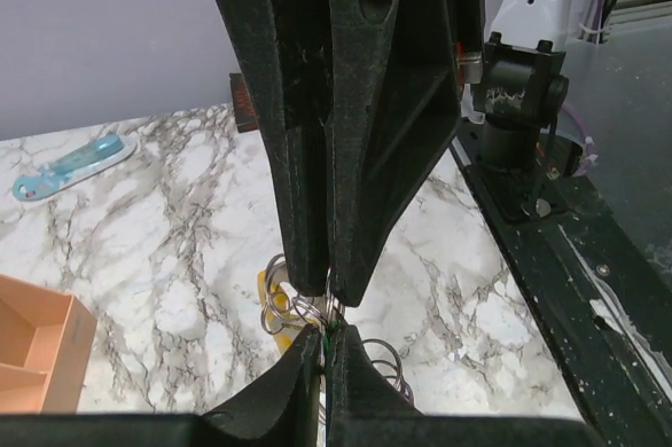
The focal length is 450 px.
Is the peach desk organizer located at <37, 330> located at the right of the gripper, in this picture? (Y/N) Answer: N
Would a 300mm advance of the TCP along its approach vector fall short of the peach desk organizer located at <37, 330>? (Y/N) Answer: N
